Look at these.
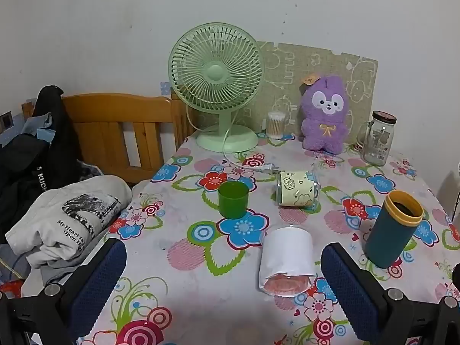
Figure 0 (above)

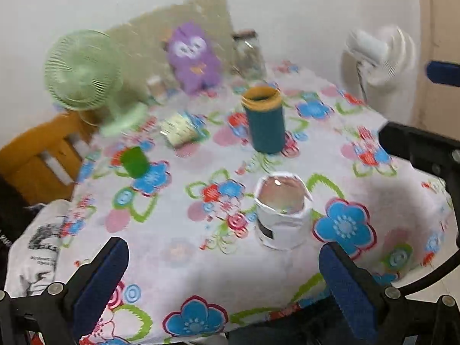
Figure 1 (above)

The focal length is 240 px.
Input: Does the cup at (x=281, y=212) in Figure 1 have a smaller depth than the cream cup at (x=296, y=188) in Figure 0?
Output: Yep
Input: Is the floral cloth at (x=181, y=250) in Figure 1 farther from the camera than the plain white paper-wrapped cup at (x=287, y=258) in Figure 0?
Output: Yep
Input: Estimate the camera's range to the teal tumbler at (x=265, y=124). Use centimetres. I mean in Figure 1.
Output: Roughly 35.7 centimeters
